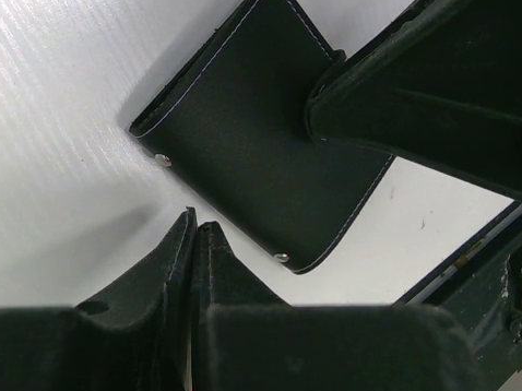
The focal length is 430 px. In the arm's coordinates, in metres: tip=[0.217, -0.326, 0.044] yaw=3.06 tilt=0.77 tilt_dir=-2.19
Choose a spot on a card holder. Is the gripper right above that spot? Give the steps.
Card holder: at (238, 161)
Where the gripper would land: (173, 209)
Offset right in the picture ~ 0.022 m
Offset up in the picture ~ 0.021 m
Picture right, in the arm's axes = (cos(yaw), sin(yaw)) = (cos(3.06), sin(3.06)) = (-0.997, 0.082)
Picture up, in the arm's axes = (-sin(yaw), cos(yaw)) = (-0.082, -0.997)
Move = offset right * picture right + offset up * picture up = 0.022 * (-0.997, 0.082) + 0.021 * (-0.082, -0.997) = (-0.024, -0.019) m
New position = tip + move = (0.217, -0.326) + (-0.024, -0.019) = (0.193, -0.345) m
Length of the move = sqrt((-0.024)**2 + (-0.019)**2) = 0.031 m
Lined up (within 0.02 m)? 0.031 >= 0.02, so no
